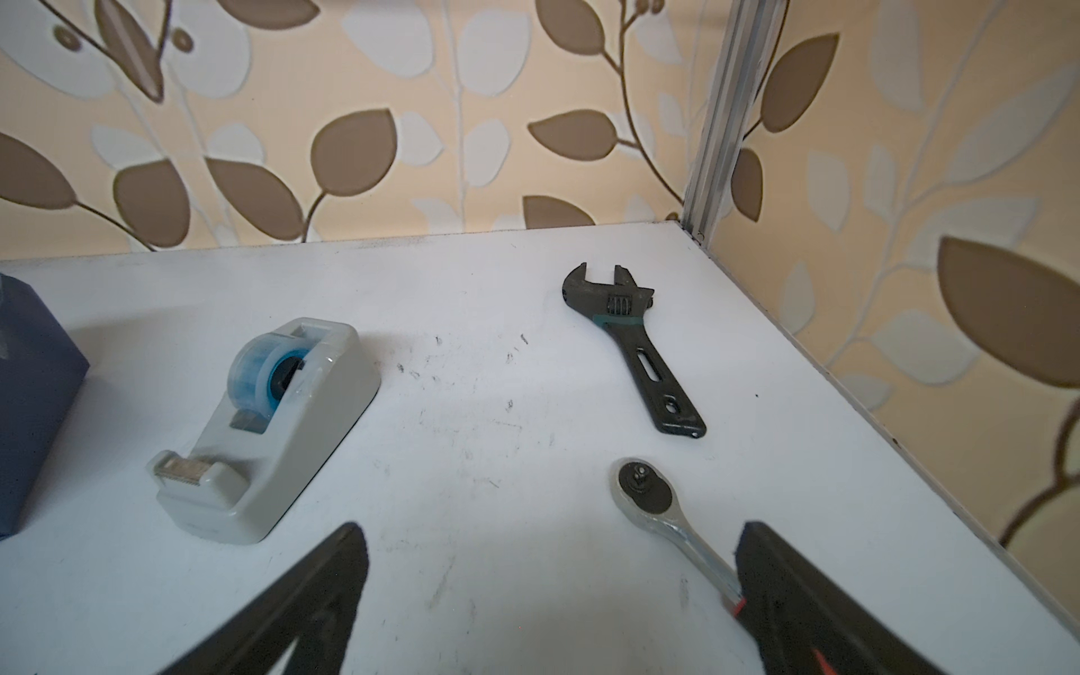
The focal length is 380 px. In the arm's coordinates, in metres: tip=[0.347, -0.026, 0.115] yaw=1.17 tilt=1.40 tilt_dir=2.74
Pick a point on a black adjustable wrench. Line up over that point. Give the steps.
Black adjustable wrench: pixel (637, 346)
Spot straight below the gripper: (547, 673)
Error right in the picture ≈ 0.070 m
Error up in the picture ≈ 0.183 m
Picture right, in the arm's axes = (cos(yaw), sin(yaw)) = (cos(1.17), sin(1.17)) = (0.390, 0.921)
Picture up, in the arm's axes = (-sin(yaw), cos(yaw)) = (-0.921, 0.390)
Move = error right * picture right + error up * picture up = 0.070 * (0.390, 0.921) + 0.183 * (-0.921, 0.390) = (-0.141, 0.136) m
Target = tip + move = (0.347, -0.026) + (-0.141, 0.136) = (0.206, 0.110) m
Length of the move = sqrt((-0.141)^2 + 0.136^2) = 0.196 m
Already lined up (within 0.02 m)? 0.196 >= 0.02, so no
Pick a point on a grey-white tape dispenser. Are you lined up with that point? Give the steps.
Grey-white tape dispenser: pixel (268, 426)
Spot straight below the gripper: (547, 673)
Error right in the picture ≈ -0.150 m
Error up in the picture ≈ 0.090 m
Picture right, in the arm's axes = (cos(yaw), sin(yaw)) = (cos(1.17), sin(1.17)) = (0.390, 0.921)
Picture up, in the arm's axes = (-sin(yaw), cos(yaw)) = (-0.921, 0.390)
Move = error right * picture right + error up * picture up = -0.150 * (0.390, 0.921) + 0.090 * (-0.921, 0.390) = (-0.141, -0.103) m
Target = tip + move = (0.347, -0.026) + (-0.141, -0.103) = (0.206, -0.129) m
Length of the move = sqrt((-0.141)^2 + (-0.103)^2) = 0.175 m
Lined up (within 0.02 m)? 0.175 >= 0.02, so no
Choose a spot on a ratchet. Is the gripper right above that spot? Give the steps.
Ratchet: pixel (667, 507)
Spot straight below the gripper: (547, 673)
Error right in the picture ≈ 0.064 m
Error up in the picture ≈ 0.060 m
Picture right, in the arm's axes = (cos(yaw), sin(yaw)) = (cos(1.17), sin(1.17)) = (0.390, 0.921)
Picture up, in the arm's axes = (-sin(yaw), cos(yaw)) = (-0.921, 0.390)
Move = error right * picture right + error up * picture up = 0.064 * (0.390, 0.921) + 0.060 * (-0.921, 0.390) = (-0.030, 0.082) m
Target = tip + move = (0.347, -0.026) + (-0.030, 0.082) = (0.317, 0.056) m
Length of the move = sqrt((-0.030)^2 + 0.082^2) = 0.087 m
Lined up (within 0.02 m)? 0.087 >= 0.02, so no
